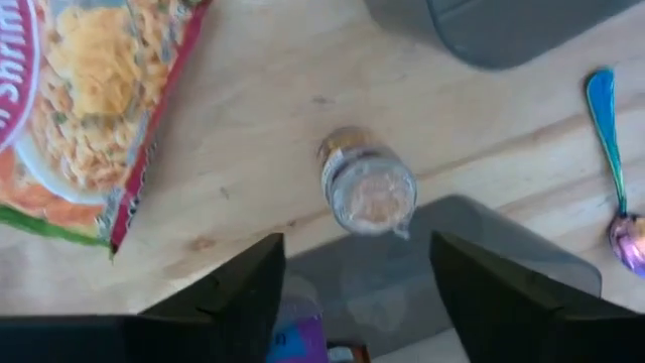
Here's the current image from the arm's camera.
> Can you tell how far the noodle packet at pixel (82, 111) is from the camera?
118 millimeters
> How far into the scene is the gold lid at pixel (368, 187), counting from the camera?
134 millimeters
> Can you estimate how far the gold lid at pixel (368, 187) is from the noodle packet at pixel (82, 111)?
111 millimeters
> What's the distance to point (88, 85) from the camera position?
115 millimeters
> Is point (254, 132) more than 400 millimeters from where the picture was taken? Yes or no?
No
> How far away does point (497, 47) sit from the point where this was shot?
87 millimeters
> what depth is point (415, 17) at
157 millimeters
